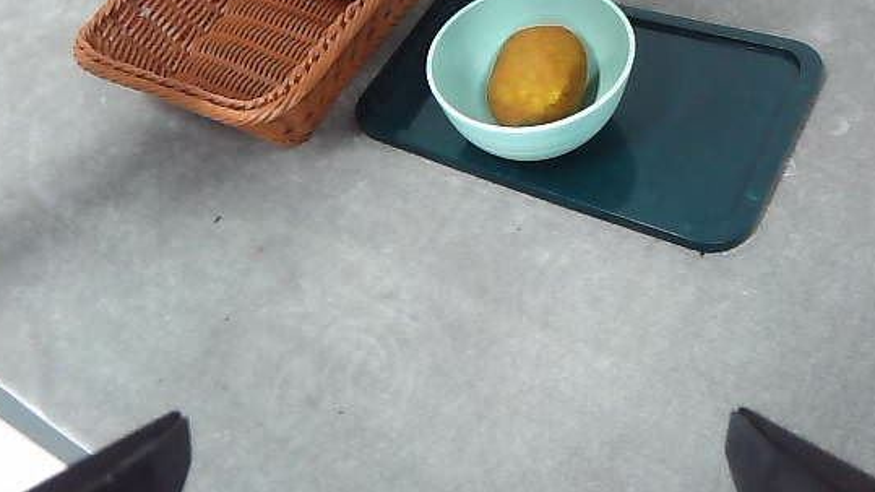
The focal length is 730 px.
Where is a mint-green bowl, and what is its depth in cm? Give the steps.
Position in the image: (461, 57)
Endpoints: (453, 122), (620, 10)
Span in pixels = √((620 - 453)² + (122 - 10)²) = 201 px
Real span ≈ 11.9 cm
Depth = focal length · real span / span in pixels = 730 · 11.9 / 201 = 43.2 cm
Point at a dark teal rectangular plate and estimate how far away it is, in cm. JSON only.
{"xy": [684, 166], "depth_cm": 42.7}
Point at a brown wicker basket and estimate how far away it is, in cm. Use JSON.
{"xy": [223, 28], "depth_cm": 56.0}
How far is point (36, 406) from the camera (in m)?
0.423
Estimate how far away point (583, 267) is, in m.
0.409
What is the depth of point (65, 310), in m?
0.457
